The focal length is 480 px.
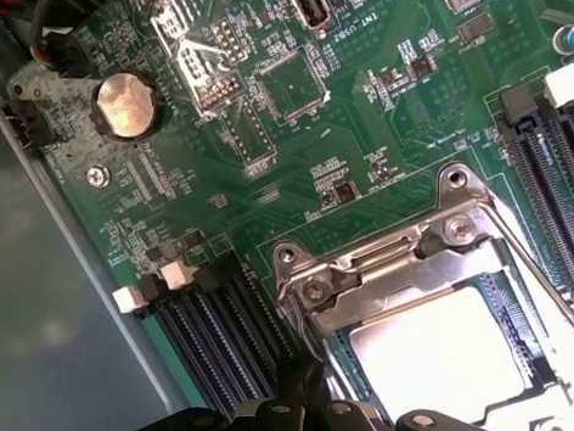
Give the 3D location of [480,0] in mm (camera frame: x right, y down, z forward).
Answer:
(51, -56, 128)

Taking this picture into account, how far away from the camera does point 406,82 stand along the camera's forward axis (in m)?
0.14

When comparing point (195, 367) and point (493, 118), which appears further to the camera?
point (195, 367)

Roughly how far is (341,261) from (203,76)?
0.233ft

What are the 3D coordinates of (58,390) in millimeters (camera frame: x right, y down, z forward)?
(-66, 51, 134)

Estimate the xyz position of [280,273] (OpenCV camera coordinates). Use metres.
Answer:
(-0.002, 0.019, 0.158)

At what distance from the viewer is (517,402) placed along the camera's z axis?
14.7 centimetres

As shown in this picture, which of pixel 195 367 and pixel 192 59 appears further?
pixel 195 367

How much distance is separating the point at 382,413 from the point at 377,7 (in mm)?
124

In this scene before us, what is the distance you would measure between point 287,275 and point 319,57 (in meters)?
0.07

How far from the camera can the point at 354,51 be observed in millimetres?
138

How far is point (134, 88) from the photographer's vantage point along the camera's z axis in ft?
0.48

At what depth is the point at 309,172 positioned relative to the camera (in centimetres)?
14.9

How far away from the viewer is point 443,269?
14.0 centimetres

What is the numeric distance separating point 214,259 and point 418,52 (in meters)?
0.09

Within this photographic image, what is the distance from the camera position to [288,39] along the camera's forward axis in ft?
0.46

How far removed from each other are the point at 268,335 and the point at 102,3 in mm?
127

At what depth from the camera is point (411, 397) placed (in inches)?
5.98

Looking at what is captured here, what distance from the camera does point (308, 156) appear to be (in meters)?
0.15

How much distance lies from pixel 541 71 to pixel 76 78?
0.451 feet

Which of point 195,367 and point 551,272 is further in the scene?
point 195,367
